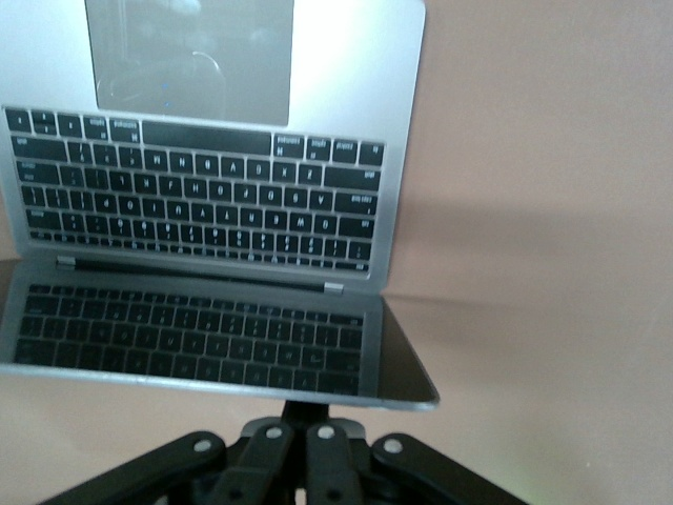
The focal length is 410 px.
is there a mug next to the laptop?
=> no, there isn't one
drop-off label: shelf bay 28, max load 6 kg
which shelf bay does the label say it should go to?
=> it should go to shelf bay 28.
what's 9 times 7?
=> it's 63
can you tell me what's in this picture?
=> an open silver laptop with black keys sits upside down from the camera's view on a plain beige-pink surface, with a black gripper at the bottom edge.
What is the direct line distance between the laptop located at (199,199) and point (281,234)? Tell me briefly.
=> Straight-line distance, the laptop located at (199,199) to point (281,234): 67 mm.
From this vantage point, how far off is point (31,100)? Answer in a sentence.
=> In this image, the depth of point (31,100) is roughly 287 mm.
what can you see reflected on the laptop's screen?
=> the screen shows a mirror image of the rows of keys.
